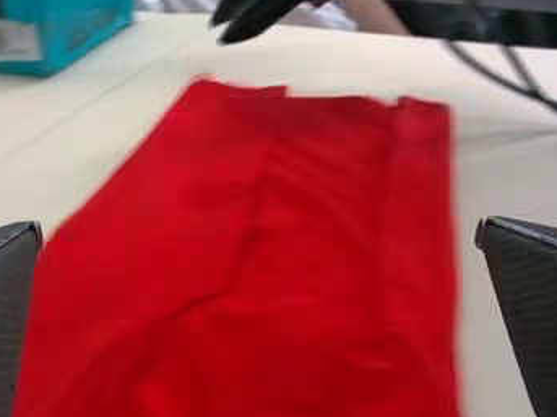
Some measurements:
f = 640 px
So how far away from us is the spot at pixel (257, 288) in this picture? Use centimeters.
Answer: Measured from the camera, the spot at pixel (257, 288) is 29.0cm away.
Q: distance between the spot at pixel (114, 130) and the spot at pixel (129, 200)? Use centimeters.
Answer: A straight line from the spot at pixel (114, 130) to the spot at pixel (129, 200) would be 12.7cm long.
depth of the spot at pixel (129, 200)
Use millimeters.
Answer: In this image, the depth of the spot at pixel (129, 200) is roughly 360mm.
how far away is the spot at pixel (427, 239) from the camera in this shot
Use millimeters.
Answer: The estimated depth of the spot at pixel (427, 239) from the camera is 340mm.
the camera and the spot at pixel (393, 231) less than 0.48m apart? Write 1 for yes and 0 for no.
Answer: 1
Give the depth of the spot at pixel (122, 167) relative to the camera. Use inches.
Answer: In camera coordinates, the spot at pixel (122, 167) has a depth of 15.7in.
